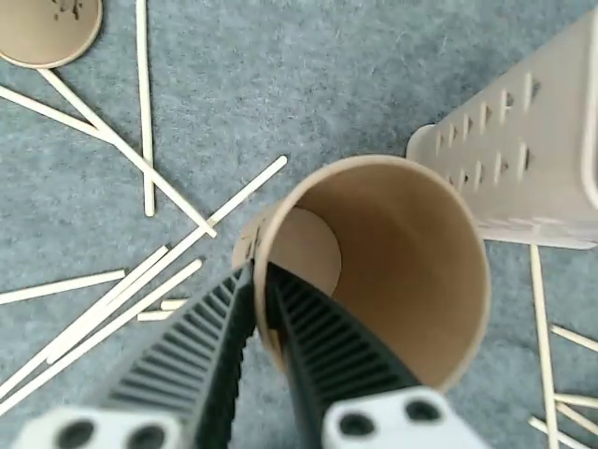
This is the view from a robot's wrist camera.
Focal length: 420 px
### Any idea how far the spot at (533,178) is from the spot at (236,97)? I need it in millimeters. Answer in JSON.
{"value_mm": 188}

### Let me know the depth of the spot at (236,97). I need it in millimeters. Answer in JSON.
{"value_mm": 276}

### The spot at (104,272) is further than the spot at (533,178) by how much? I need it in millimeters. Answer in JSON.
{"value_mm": 116}

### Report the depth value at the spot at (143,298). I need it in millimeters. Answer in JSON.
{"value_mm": 267}

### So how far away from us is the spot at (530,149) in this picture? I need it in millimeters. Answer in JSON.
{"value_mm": 155}

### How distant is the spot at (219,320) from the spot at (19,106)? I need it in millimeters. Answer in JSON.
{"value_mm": 244}

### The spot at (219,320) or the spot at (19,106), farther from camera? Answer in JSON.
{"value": "spot at (19,106)"}

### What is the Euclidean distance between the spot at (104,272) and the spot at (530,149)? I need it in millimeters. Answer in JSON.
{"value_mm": 242}

